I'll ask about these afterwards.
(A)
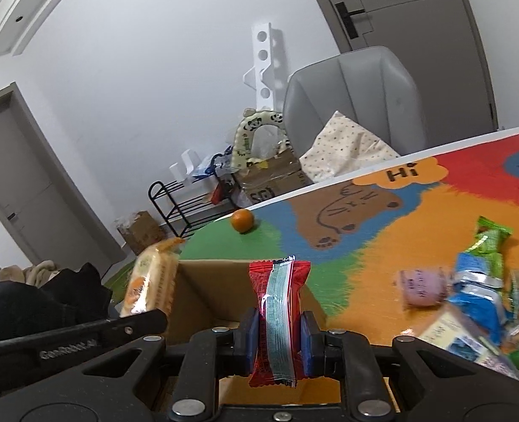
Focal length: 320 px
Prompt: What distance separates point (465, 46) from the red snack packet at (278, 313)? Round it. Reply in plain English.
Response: The distance separating point (465, 46) and the red snack packet at (278, 313) is roughly 204 centimeters.

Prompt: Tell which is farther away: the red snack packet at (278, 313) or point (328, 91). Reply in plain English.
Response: Of the two, the red snack packet at (278, 313) and point (328, 91), the farther is point (328, 91).

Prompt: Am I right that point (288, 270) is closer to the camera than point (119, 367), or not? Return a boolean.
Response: False

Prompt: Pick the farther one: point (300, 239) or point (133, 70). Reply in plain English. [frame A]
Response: Comparing point (300, 239) with point (133, 70), the object at greater depth is point (133, 70).

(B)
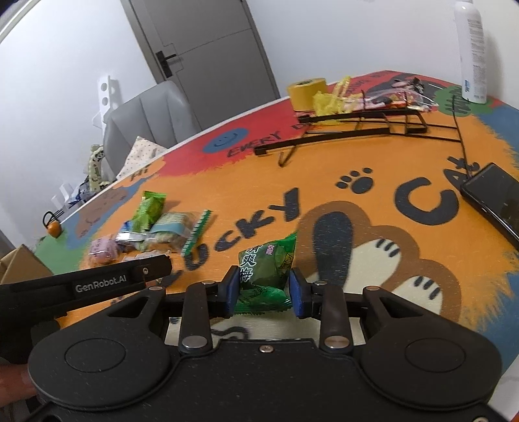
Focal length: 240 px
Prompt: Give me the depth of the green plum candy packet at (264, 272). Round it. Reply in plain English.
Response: The green plum candy packet at (264, 272) sits 13 centimeters from the camera.

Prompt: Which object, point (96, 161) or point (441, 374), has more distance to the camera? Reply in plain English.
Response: Measured from the camera, the farther of point (96, 161) and point (441, 374) is point (96, 161).

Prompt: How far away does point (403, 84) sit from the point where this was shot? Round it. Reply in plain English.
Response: Point (403, 84) has a depth from the camera of 41 centimeters.

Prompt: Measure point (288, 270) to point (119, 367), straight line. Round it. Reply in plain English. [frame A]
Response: Taking depth into account, point (288, 270) and point (119, 367) are 8 centimeters apart.

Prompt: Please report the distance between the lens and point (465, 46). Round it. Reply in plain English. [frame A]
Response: Point (465, 46) appears at a camera distance of 141 centimeters.

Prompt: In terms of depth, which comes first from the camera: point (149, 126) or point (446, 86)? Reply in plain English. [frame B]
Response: Of point (446, 86) and point (149, 126), the one nearer the lens is point (446, 86).

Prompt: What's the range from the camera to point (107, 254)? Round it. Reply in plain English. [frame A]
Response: The scene depth at point (107, 254) is 279 centimeters.

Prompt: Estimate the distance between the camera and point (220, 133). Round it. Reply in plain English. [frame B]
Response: The range from the camera to point (220, 133) is 49 centimeters.

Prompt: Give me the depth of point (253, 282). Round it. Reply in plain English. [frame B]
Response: The distance between the camera and point (253, 282) comes out to 13 centimeters.

